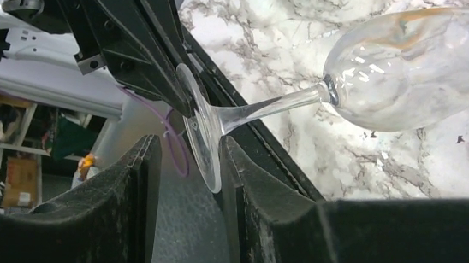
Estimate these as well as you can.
Ignoring left-right and up-down, how far ahead of the fingers along the tool axis is the bowl near (x=405, y=69) in centimeters? No need to be exact. Write numbers in words.
three centimetres

gripper to the bowl near (x=405, y=69): go left or go right?
right

